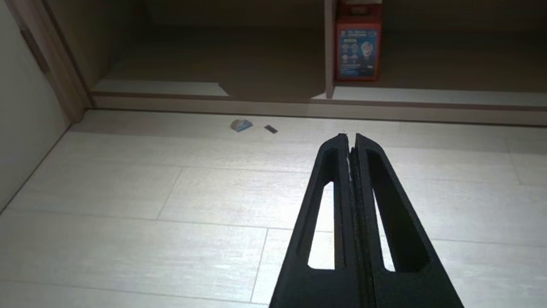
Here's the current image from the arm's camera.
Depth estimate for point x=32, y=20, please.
1186 mm.
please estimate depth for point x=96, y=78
1420 mm.
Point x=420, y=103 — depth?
1186 mm.
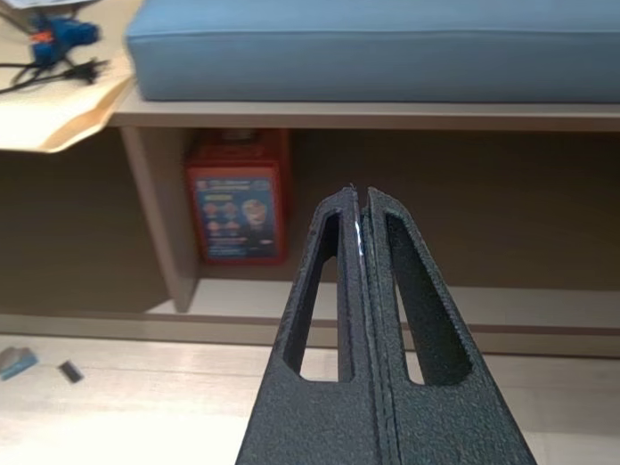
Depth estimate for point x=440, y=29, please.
586 mm.
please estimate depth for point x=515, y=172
1075 mm.
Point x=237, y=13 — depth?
606 mm.
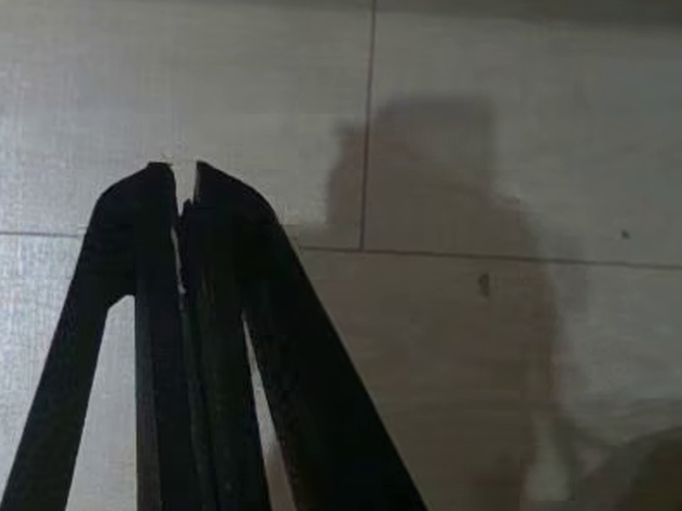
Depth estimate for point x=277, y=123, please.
593 mm.
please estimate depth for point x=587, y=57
625 mm.
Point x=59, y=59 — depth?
569 mm.
